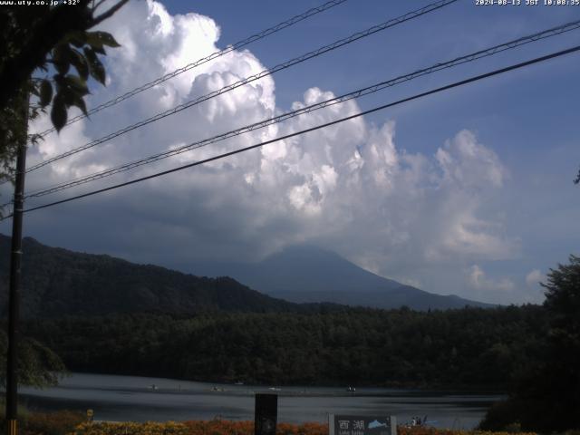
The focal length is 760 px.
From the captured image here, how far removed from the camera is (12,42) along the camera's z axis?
5.51 meters

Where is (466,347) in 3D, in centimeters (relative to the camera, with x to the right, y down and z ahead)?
(1648, 1216, 7081)

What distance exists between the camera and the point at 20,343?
2094 cm

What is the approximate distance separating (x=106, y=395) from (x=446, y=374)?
32760 mm

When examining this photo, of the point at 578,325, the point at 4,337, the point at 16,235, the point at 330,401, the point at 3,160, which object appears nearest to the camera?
the point at 3,160

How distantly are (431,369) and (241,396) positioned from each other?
23988 mm

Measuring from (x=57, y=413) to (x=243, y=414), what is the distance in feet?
40.7

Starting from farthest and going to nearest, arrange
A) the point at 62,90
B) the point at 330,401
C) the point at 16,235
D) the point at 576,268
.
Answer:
the point at 330,401, the point at 576,268, the point at 16,235, the point at 62,90

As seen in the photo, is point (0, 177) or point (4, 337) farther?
point (4, 337)

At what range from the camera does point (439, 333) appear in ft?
254

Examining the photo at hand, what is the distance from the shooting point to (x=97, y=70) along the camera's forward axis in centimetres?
518

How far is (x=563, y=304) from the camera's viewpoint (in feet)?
110

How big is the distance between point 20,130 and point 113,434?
34.3ft

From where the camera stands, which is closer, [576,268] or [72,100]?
[72,100]

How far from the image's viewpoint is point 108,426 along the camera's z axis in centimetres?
1905

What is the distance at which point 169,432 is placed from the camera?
58.7 ft

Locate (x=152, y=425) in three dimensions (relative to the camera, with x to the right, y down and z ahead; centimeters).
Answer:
(-336, 509, 1855)

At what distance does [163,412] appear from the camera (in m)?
35.1

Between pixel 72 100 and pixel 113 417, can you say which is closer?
pixel 72 100

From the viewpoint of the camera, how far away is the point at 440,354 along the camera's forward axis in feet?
241

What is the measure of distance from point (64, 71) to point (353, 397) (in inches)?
2092

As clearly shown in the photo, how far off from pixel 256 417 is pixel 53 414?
11342 mm

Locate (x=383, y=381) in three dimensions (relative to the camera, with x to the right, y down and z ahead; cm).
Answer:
(981, 1712, 7925)
